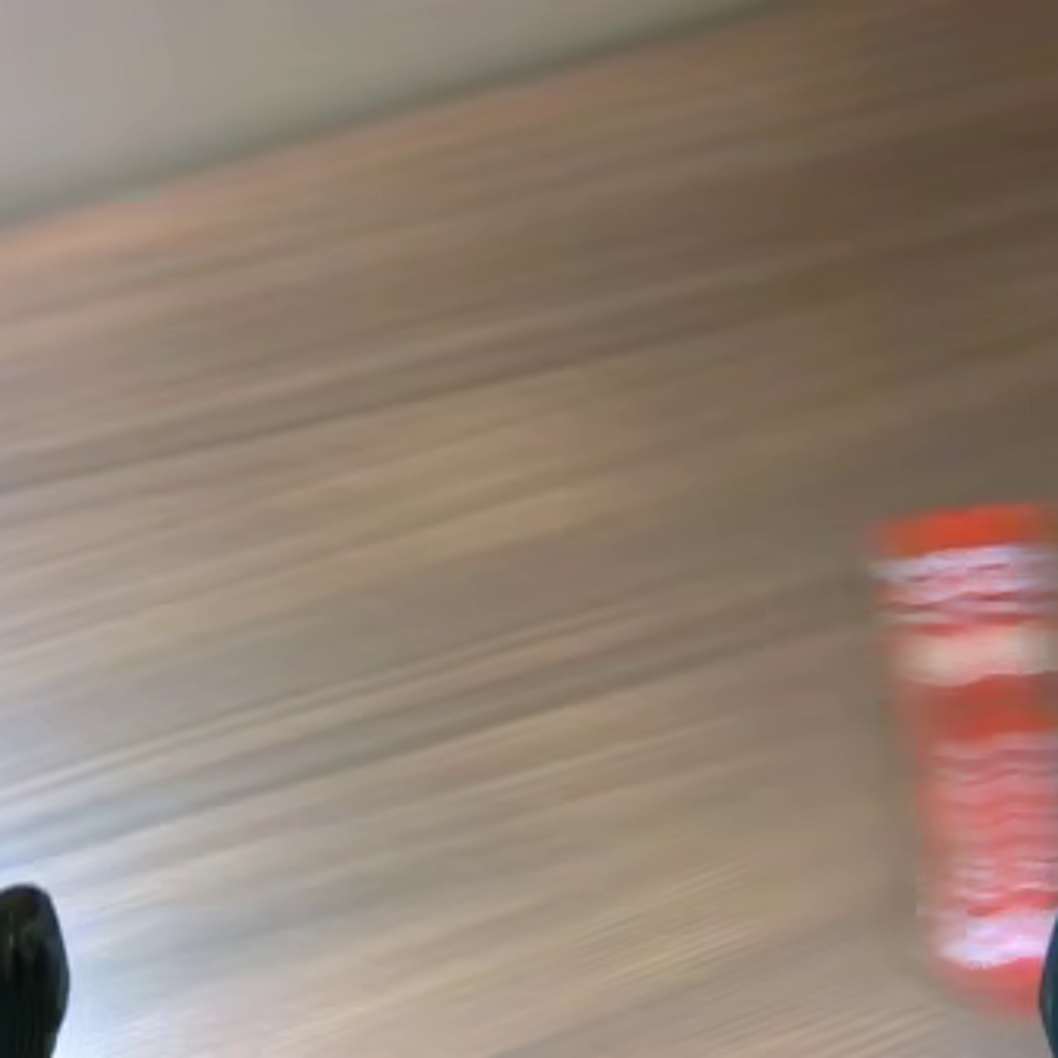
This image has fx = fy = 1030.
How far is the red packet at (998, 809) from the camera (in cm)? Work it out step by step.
Actual span ≈ 15.1 cm
Edges: (961, 510), (1023, 1007)
Apparent span = √((1023 − 961)² + (1007 − 510)²) = 501 px
Depth = focal length × actual span ÷ apparent span = 1030 × 15.1 ÷ 501 = 31.0 cm
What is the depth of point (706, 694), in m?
0.320
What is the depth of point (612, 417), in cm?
35.3
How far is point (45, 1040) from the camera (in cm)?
9.2
